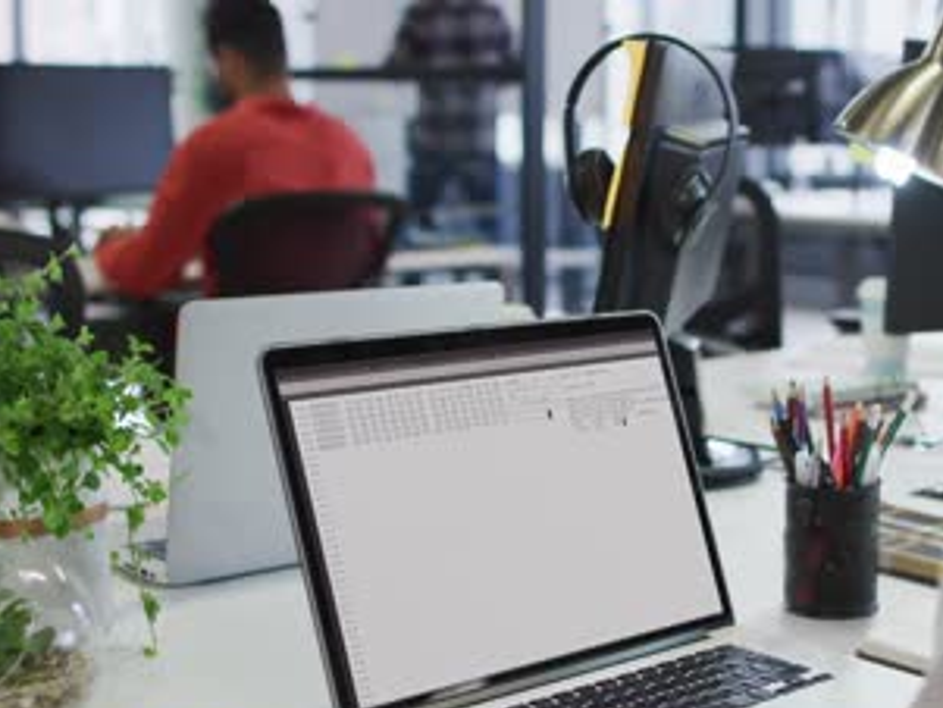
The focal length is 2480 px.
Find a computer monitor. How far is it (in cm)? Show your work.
Pixel: (662, 217)
Edge pixels: (662, 42), (709, 487)
Size in pixels = sqrt((709 - 662)**2 + (487 - 42)**2) = 447 px
Actual size ~ 38.9 cm
Depth = focal length * actual size / size in pixels = 2480 * 38.9 / 447 = 215.8 cm
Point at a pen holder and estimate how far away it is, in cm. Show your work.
Pixel: (831, 552)
Edge pixels: (831, 615), (834, 490)
Size in pixels = sqrt((834 - 831)**2 + (615 - 490)**2) = 125 px
Actual size ~ 9.4 cm
Depth = focal length * actual size / size in pixels = 2480 * 9.4 / 125 = 186.5 cm
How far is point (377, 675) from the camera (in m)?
1.625
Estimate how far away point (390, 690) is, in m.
1.626
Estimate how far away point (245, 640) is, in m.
1.798
